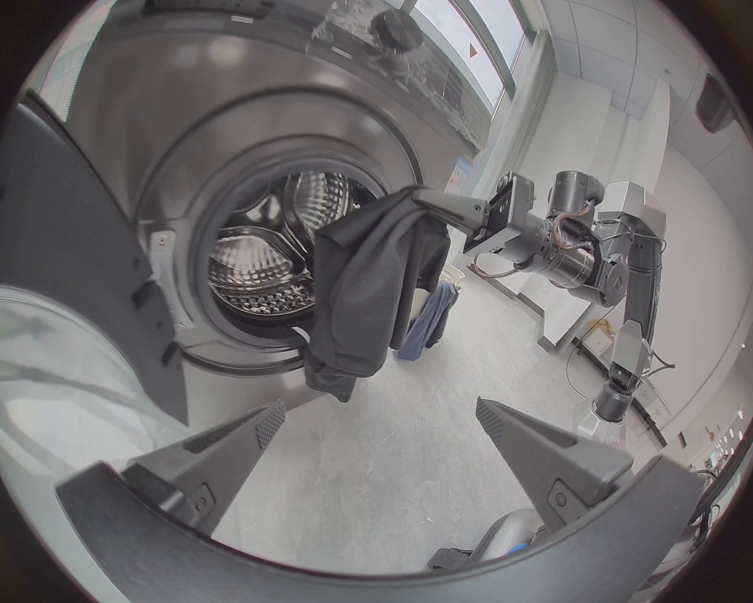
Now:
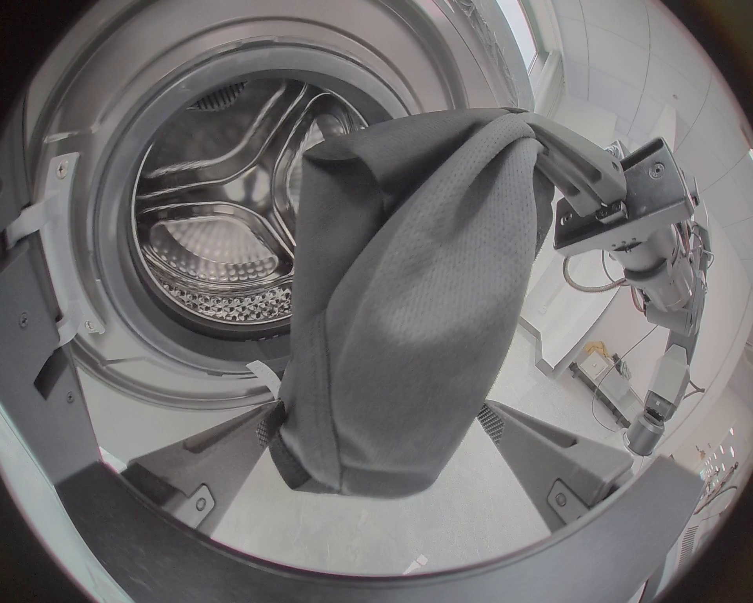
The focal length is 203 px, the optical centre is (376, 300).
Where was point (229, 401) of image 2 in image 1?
[269, 369]
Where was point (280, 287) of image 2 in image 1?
[295, 285]
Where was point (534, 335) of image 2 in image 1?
[539, 314]
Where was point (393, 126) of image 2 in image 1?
[347, 222]
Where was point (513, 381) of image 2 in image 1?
[512, 358]
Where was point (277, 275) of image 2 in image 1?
[291, 275]
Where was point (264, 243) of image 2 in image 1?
[280, 252]
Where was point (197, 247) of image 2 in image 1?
[230, 261]
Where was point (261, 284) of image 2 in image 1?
[280, 283]
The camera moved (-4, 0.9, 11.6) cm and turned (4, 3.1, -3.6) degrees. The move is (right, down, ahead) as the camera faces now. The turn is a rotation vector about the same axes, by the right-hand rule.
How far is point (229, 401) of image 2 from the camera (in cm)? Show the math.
Same point in image 1: (269, 369)
Lens distortion: too large to triangulate
Depth by eye ≈ 21.4 cm
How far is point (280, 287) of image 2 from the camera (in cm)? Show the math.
Same point in image 1: (295, 285)
Lens distortion: small
Corrected for the turn = (295, 285) rotated by (-4, -3.1, 3.6) degrees = (283, 294)
Shift in y = 294 - 287 = 7 px, too small to triangulate
Depth by eye ≈ 47.9 cm
